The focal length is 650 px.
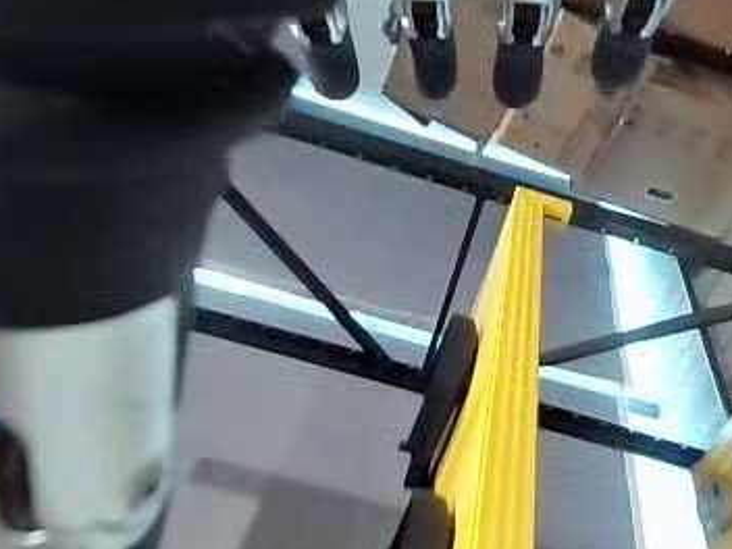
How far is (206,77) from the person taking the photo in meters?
0.07

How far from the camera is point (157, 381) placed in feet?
0.38

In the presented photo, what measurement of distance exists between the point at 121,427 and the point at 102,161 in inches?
2.24

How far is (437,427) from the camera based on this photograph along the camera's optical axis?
2.566 feet

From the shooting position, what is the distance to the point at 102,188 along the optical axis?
73mm

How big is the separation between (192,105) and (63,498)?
78 mm

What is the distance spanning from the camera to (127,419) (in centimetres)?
11.3

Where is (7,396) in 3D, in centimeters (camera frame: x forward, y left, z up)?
(9.0, 4.4, -1.5)

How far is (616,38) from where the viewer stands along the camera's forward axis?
0.599ft

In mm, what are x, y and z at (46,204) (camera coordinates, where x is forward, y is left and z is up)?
(73, 33, 7)

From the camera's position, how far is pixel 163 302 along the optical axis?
0.09 meters

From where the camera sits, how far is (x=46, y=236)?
0.248 feet

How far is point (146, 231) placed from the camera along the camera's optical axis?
0.08m

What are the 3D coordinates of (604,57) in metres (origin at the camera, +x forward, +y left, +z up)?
(0.195, -0.075, 0.068)

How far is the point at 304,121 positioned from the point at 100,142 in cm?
98.3
